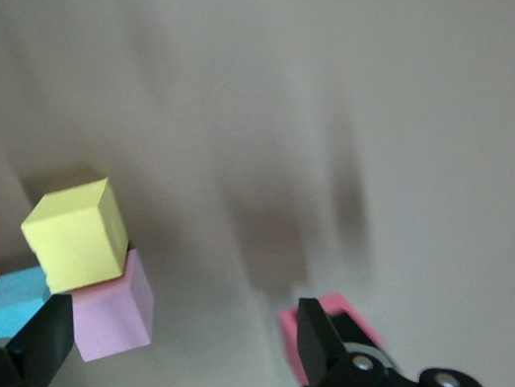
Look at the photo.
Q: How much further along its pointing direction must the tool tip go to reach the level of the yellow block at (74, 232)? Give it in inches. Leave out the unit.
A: 4.9
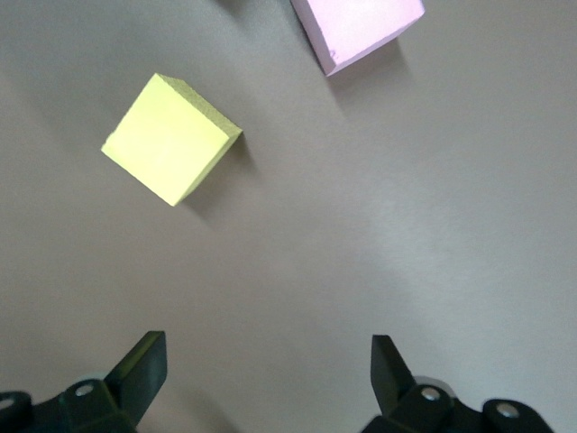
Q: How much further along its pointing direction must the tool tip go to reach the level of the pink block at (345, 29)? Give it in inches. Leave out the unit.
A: 2.4
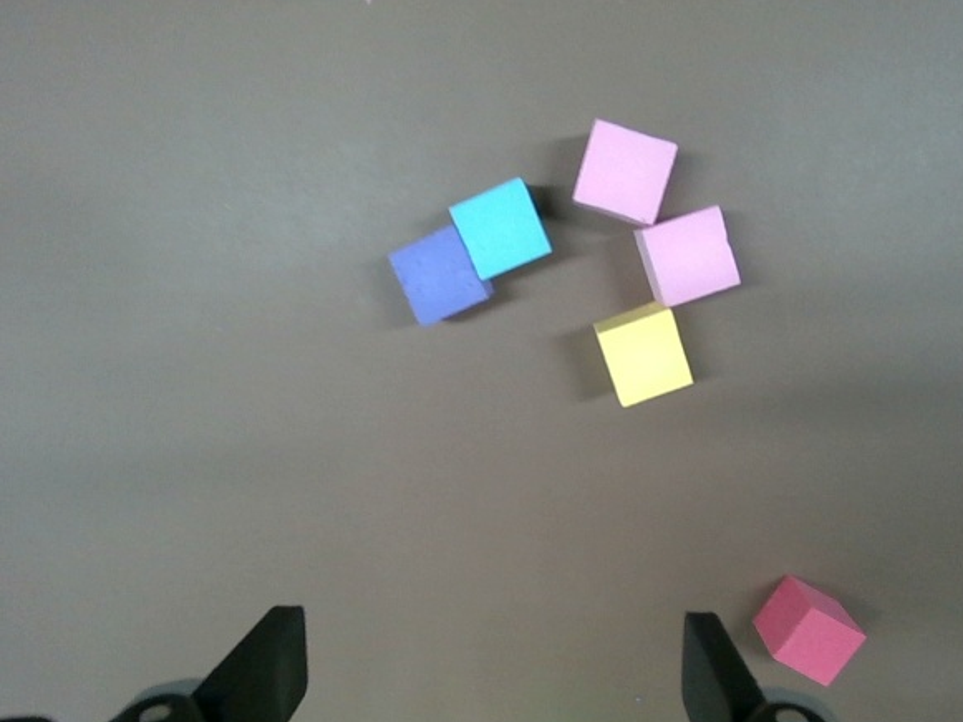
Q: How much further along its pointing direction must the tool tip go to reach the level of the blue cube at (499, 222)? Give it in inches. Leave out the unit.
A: 13.3
